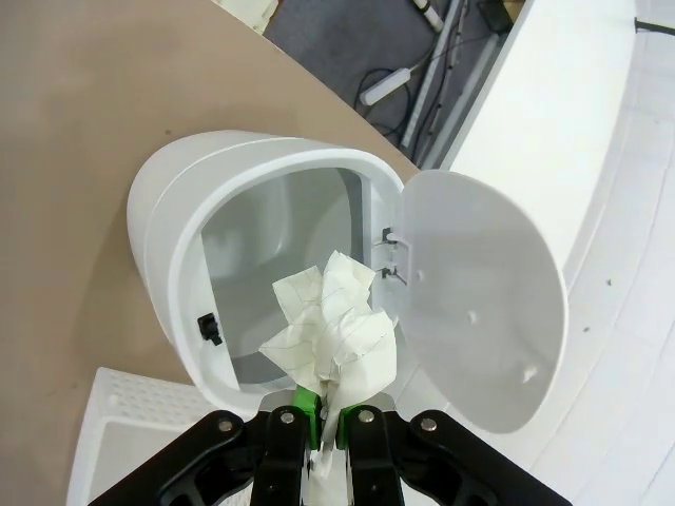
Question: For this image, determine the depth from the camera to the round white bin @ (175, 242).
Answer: around 131 millimetres

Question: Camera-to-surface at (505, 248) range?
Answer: around 128 millimetres

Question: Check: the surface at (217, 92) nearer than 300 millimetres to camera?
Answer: yes

